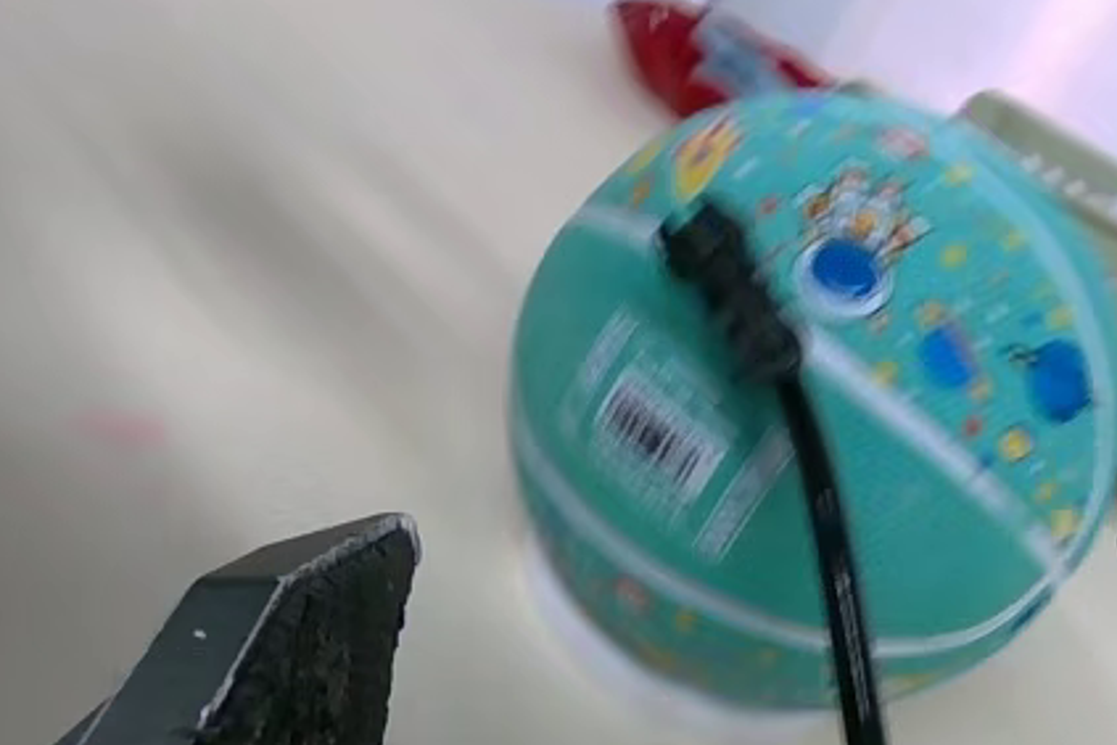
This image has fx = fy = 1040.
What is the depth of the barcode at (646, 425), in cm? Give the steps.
Real span ≈ 3.2 cm
Endpoints: (608, 394), (708, 476)
Span in the image = √((708 − 608)² + (476 − 394)²) = 129 px
Distance = focal length × real span ÷ span in the image = 1040 × 3.2 ÷ 129 = 25.8 cm
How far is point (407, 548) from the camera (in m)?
0.100
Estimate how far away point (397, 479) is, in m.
0.319
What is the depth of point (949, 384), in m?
0.237
